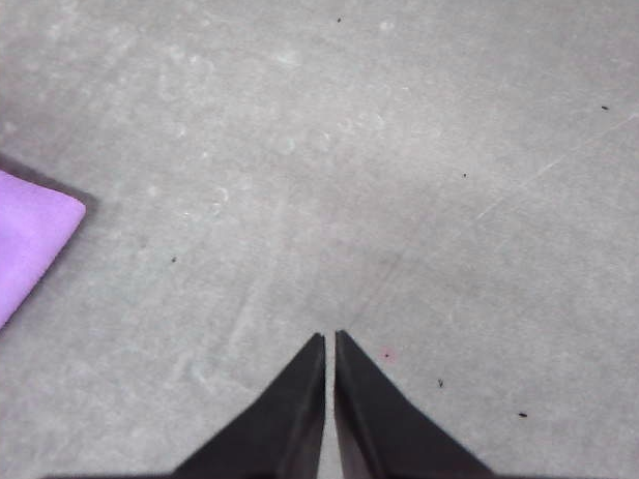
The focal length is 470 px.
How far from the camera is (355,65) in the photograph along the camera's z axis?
0.379 m

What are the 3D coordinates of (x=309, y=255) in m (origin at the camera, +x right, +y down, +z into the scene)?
(-0.007, 0.011, 0.326)

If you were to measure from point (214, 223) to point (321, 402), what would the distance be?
0.813ft

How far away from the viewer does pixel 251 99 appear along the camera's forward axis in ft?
1.208

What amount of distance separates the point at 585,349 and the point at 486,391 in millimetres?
73

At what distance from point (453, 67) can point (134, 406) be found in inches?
13.39

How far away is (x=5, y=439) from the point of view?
287 mm

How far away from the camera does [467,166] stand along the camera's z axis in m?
0.349

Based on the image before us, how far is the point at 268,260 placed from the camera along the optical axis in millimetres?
325

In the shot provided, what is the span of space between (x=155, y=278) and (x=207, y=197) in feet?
0.222

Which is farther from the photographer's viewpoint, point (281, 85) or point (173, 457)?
point (281, 85)

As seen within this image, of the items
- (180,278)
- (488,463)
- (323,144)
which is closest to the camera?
(488,463)

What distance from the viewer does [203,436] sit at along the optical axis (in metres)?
0.288

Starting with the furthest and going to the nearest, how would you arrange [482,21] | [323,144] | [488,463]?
[482,21] → [323,144] → [488,463]

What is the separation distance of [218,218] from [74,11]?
230 millimetres

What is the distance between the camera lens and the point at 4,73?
0.376 metres

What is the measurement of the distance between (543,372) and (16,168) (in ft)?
1.290

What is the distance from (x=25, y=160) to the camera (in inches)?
13.77

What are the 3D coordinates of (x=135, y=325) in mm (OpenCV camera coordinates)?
(-120, 56, 310)

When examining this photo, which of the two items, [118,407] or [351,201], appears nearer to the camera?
[118,407]

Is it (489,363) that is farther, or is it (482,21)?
(482,21)

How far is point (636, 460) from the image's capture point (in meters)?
0.282

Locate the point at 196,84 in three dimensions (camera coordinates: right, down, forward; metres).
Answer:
(-0.097, -0.123, 0.373)
